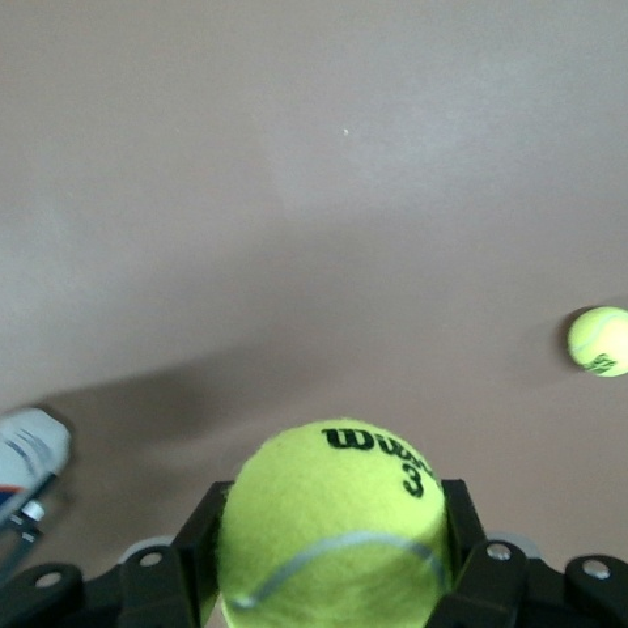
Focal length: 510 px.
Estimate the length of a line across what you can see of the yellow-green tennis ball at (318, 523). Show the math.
Real span ≈ 5.7 cm
Edges: (220, 523), (448, 523)
Apparent span = 448 − 220 = 228 px
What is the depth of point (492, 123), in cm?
46.7
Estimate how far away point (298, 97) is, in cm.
45.6
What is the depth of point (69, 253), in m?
0.479
